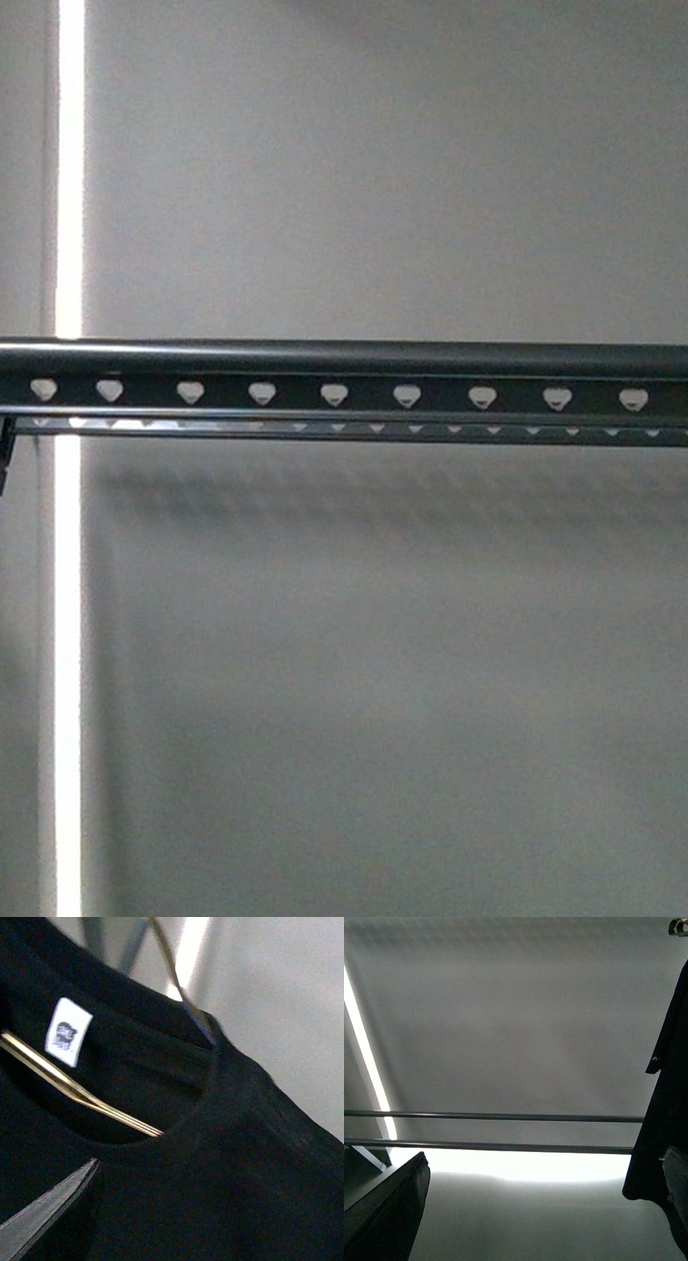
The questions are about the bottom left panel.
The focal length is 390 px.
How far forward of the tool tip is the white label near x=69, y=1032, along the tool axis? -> 0.098 m.
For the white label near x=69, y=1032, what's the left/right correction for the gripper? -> Left by 0.084 m.
